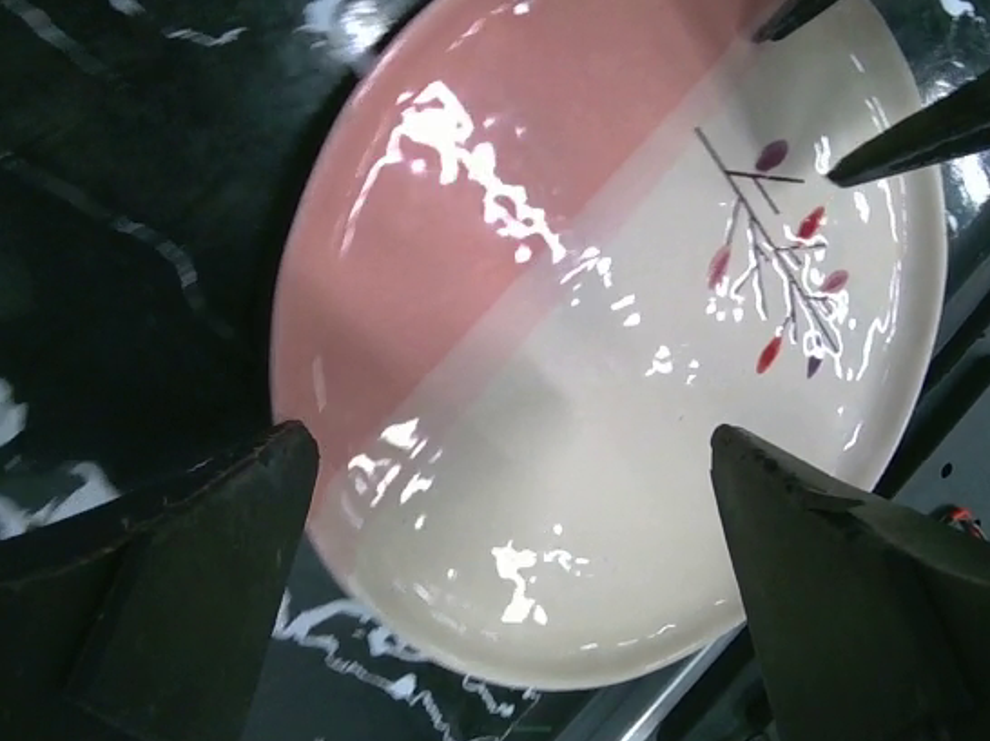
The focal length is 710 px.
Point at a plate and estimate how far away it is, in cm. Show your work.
Pixel: (573, 252)
Edge pixels: (333, 571), (877, 12)
Apparent span = √((877 − 333)² + (571 − 12)²) = 780 px
Physical span ≈ 20.8 cm
Depth = focal length × physical span ÷ apparent span = 710 × 20.8 ÷ 780 = 18.9 cm
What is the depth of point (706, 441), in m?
0.21
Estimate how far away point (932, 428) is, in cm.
27.1
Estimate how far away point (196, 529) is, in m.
0.10
